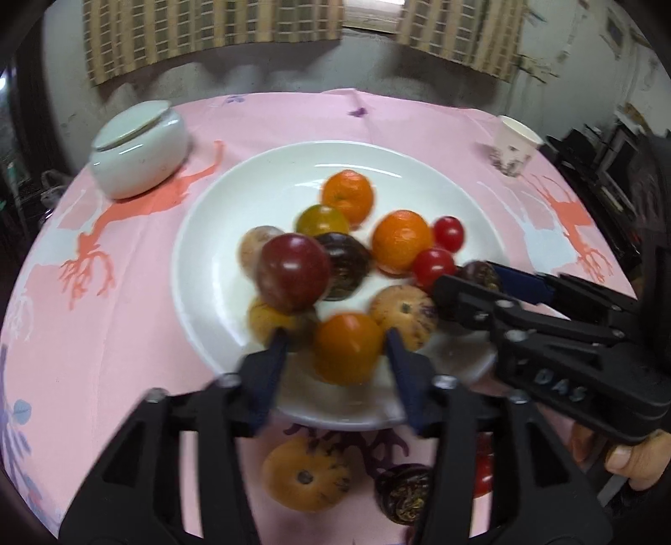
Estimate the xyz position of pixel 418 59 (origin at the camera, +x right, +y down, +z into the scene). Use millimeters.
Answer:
(295, -736, 660)

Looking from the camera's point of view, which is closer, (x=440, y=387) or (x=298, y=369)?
(x=440, y=387)

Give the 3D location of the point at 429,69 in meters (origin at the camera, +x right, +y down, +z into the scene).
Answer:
(0.345, -0.719, 0.692)

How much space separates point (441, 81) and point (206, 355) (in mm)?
1074

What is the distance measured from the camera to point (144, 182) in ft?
0.722

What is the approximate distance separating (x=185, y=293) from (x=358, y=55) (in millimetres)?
912

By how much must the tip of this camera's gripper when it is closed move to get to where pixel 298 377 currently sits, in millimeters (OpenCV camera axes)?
(-21, 30, 9)

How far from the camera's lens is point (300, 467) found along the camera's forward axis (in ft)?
0.317

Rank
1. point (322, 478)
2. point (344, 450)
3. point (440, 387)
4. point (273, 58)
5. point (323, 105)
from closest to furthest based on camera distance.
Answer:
1. point (440, 387)
2. point (322, 478)
3. point (344, 450)
4. point (323, 105)
5. point (273, 58)

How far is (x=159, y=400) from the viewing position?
6.0 cm

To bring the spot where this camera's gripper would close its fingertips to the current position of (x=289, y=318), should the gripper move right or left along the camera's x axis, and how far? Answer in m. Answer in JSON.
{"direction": "left", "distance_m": 0.024}

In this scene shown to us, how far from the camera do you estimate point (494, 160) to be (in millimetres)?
305

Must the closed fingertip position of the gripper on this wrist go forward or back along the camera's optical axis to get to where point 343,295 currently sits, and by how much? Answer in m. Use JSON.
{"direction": "forward", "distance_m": 0.033}

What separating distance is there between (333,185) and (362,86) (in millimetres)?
821

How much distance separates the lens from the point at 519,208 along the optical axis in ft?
0.883

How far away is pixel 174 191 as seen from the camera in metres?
0.232

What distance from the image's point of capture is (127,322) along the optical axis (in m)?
0.148

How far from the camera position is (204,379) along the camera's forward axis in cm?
13.9

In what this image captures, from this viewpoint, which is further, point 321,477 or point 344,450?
point 344,450

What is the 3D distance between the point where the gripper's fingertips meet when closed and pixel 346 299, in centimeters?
4.9

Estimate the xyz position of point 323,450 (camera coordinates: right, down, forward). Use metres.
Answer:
(-0.006, 0.092, 0.105)

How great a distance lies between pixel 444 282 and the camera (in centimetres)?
13.3

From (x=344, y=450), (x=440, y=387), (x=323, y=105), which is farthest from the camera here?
(x=323, y=105)

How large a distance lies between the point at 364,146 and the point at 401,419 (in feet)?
0.809

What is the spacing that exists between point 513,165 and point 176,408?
1.391ft

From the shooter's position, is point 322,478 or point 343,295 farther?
point 343,295
